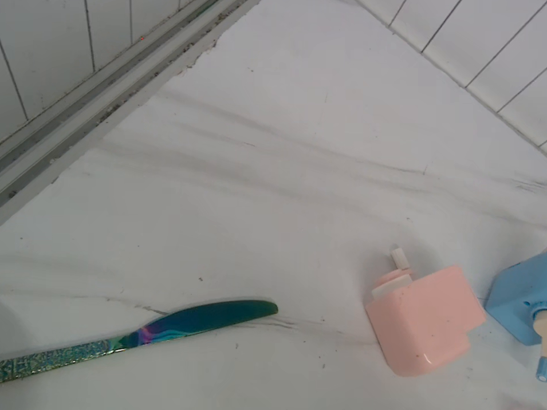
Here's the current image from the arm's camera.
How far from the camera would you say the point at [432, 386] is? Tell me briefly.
32.2 cm or so.
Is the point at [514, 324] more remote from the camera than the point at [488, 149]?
No
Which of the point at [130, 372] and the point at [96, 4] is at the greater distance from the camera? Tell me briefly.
The point at [96, 4], I'd say.
